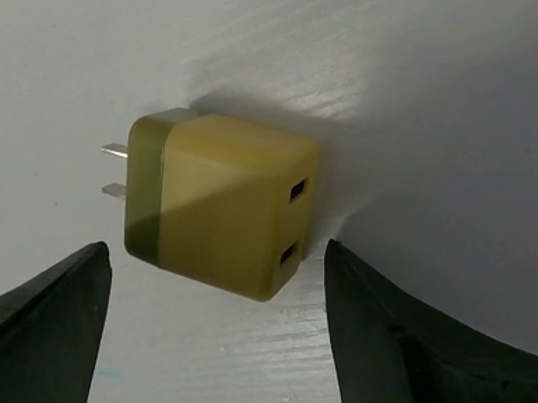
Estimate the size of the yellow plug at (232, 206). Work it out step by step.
Actual size ≈ 5.0 cm
Edge pixels: (124, 186), (310, 221)
Size in pixels = √((310 − 124)² + (221 − 186)²) = 189 px
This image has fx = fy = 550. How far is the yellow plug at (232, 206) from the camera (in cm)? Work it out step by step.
Depth = focal length × actual size / size in pixels = 550 × 5.0 / 189 = 14.6 cm
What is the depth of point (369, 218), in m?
0.144
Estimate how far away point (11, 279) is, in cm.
22.9
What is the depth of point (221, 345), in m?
0.181
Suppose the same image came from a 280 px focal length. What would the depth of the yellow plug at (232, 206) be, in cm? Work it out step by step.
Depth = focal length × actual size / size in pixels = 280 × 5.0 / 189 = 7.4 cm
